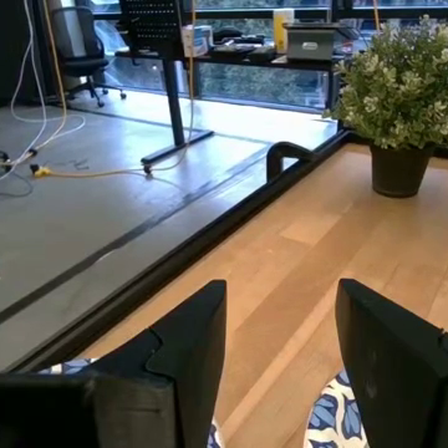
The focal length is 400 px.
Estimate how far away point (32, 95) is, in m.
3.765
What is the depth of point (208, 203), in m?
2.412
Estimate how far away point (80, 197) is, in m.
2.560
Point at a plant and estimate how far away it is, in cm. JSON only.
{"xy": [408, 105], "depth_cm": 47.4}
